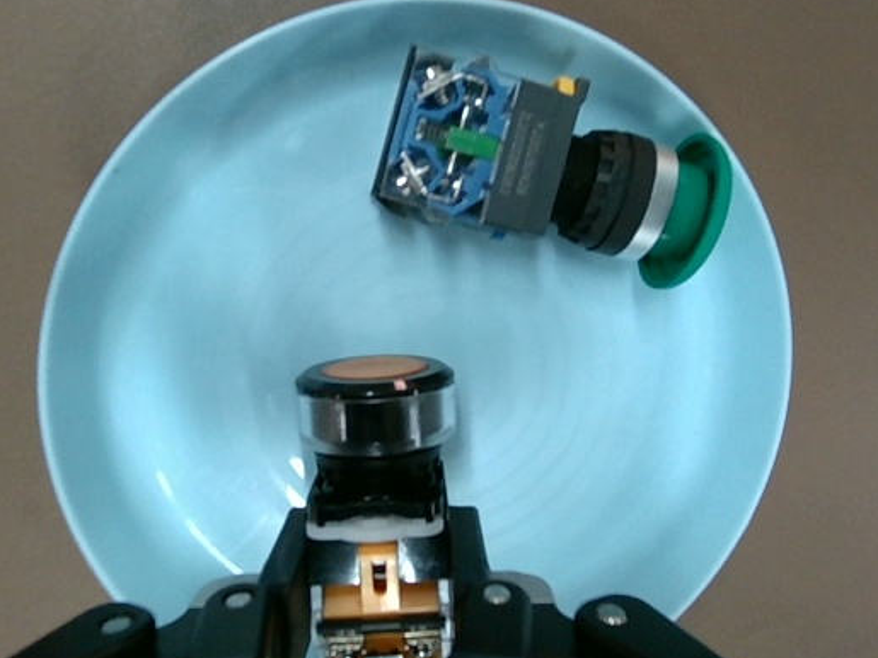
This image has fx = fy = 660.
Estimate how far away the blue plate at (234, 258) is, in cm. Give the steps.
True span ≈ 17.8 cm
Edges: (46, 309), (786, 304)
Span in pixels = √((786 − 46)² + (309 − 304)²) = 740 px
Distance from the camera = focal length × true span ÷ span in pixels = 660 × 17.8 ÷ 740 = 15.9 cm
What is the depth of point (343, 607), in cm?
13.5
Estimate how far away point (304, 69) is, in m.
0.155
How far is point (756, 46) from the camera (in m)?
0.179
